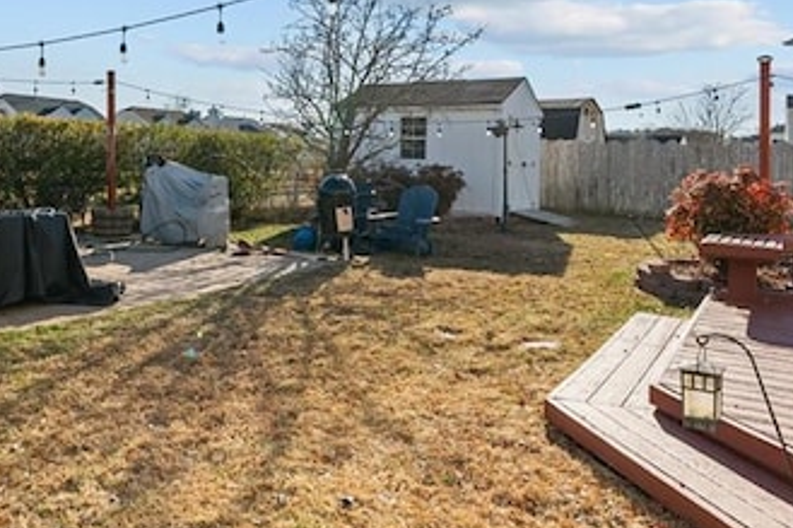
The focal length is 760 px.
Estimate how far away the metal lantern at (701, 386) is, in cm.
278.3
